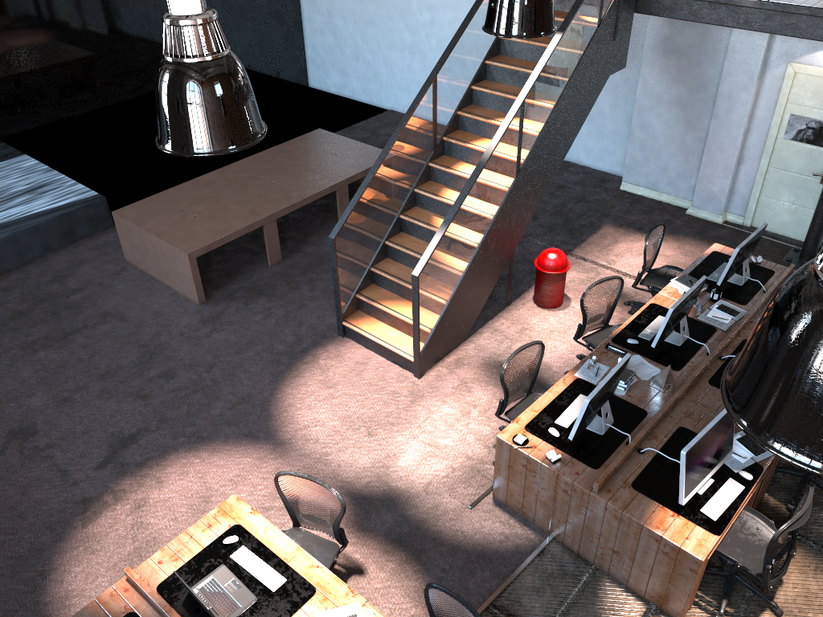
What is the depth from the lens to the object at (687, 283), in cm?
745.0
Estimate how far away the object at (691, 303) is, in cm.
714.9
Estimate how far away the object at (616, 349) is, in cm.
661.0
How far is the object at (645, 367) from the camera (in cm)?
641.8
